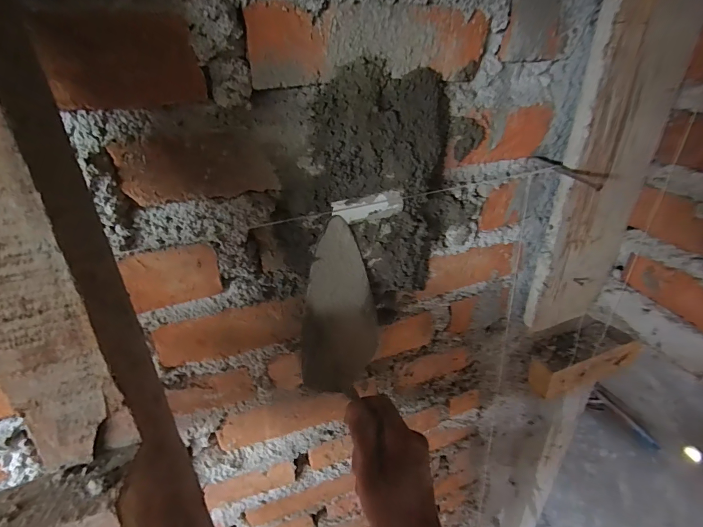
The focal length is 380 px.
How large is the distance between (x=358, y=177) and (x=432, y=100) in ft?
0.303

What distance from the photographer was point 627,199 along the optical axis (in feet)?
1.444

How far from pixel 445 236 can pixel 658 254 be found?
260 mm

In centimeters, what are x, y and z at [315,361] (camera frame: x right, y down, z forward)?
(-3.3, 9.1, 34.7)

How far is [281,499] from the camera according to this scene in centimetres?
52.7

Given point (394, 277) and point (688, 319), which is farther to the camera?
point (688, 319)

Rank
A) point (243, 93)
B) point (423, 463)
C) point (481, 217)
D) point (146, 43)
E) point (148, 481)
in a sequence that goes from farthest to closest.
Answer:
1. point (481, 217)
2. point (423, 463)
3. point (243, 93)
4. point (146, 43)
5. point (148, 481)

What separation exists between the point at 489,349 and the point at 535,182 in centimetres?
24.3

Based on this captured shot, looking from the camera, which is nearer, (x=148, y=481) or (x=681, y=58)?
(x=148, y=481)

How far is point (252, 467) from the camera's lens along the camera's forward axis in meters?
0.476

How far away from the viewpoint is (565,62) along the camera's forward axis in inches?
14.06

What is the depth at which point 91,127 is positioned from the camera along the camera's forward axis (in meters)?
0.256

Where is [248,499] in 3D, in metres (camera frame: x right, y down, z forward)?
(-0.140, 0.320, 0.510)

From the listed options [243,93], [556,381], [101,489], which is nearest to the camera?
[101,489]

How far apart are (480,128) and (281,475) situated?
481mm

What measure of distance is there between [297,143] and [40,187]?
0.174 meters

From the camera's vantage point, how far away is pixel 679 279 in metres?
0.423

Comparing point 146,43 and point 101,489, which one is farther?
point 146,43

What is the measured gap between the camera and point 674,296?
17.03 inches

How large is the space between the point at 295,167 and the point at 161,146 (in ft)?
0.320

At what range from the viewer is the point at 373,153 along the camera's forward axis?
30.7cm

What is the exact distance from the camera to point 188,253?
315 millimetres

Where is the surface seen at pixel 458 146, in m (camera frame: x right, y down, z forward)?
(0.102, -0.111, 0.358)
